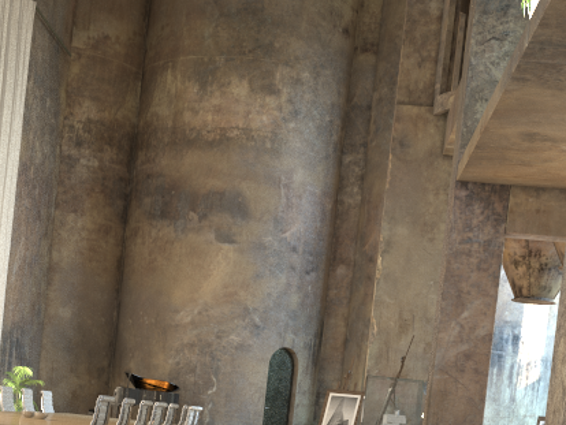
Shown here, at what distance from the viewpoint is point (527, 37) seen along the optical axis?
928 cm

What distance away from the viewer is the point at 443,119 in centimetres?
2134

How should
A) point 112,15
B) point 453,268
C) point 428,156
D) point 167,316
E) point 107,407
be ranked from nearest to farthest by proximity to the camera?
point 107,407 → point 453,268 → point 428,156 → point 167,316 → point 112,15

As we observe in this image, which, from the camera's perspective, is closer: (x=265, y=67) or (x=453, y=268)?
(x=453, y=268)

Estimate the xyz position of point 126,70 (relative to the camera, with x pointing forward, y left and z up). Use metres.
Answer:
(29.78, 3.77, 3.34)

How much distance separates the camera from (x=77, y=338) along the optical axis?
28205 millimetres

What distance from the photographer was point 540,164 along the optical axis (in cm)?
1296

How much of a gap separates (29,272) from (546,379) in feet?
39.1

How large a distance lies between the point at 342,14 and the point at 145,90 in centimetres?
491

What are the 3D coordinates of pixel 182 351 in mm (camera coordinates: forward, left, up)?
(27369, 2274, -3130)

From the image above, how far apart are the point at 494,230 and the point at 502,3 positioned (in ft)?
8.26

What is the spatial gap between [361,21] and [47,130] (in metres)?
8.22

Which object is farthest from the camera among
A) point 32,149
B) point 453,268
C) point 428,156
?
point 32,149

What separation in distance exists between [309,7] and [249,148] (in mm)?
3513

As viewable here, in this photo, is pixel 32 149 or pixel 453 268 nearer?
pixel 453 268

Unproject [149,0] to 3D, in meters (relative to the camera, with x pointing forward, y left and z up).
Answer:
(30.62, 3.28, 5.04)

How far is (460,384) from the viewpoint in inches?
540

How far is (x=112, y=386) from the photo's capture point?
28762mm

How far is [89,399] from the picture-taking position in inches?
1117

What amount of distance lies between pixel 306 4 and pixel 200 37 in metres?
2.52

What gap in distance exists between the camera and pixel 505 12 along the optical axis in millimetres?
14404

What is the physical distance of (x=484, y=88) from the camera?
14265mm
